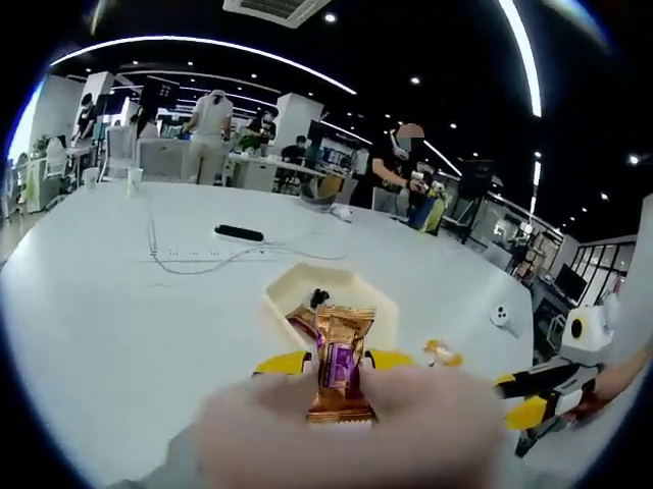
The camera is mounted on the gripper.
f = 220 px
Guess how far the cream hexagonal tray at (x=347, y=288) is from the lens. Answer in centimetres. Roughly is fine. That's 41 cm.
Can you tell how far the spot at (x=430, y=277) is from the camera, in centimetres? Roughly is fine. About 63 cm.
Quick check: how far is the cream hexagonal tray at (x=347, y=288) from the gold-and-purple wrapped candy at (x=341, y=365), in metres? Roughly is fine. 0.30 m or so.
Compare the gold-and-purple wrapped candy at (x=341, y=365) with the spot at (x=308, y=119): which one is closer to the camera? The gold-and-purple wrapped candy at (x=341, y=365), by the look of it.
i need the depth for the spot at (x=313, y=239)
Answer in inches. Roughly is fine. Close to 24 in.
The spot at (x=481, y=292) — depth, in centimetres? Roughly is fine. 66 cm from the camera.
